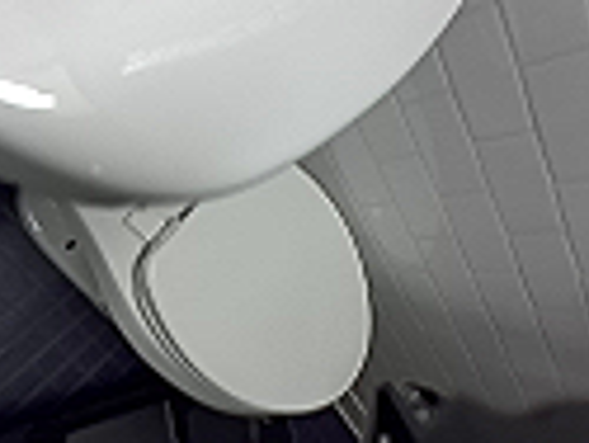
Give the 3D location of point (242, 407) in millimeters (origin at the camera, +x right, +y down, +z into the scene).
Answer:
(-72, 263, 591)

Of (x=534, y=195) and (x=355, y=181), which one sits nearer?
(x=534, y=195)

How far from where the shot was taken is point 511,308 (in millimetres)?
681

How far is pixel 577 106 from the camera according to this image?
444 mm

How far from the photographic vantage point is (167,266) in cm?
52.8

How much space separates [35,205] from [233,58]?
845 mm

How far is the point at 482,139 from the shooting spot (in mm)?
531

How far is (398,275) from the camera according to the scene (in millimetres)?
800

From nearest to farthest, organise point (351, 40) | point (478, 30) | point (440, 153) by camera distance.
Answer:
point (351, 40)
point (478, 30)
point (440, 153)

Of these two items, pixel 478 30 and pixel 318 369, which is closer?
pixel 478 30

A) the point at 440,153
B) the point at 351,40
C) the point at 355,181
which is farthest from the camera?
the point at 355,181

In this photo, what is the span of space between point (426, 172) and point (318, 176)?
0.685ft

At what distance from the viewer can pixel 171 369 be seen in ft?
1.868

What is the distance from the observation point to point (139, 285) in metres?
0.520

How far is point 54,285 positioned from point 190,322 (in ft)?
1.584

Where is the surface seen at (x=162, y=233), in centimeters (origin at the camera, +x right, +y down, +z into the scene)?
(-16.6, 1.5, 54.2)

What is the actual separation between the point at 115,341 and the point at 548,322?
85.2cm

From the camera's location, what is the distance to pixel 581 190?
0.496 m

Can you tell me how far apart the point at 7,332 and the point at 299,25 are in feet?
2.869

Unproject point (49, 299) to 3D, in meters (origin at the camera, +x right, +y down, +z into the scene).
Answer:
(-0.489, 0.156, 0.862)

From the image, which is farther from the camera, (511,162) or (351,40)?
(511,162)

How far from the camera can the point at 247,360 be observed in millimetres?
596

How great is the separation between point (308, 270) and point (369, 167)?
0.194 m
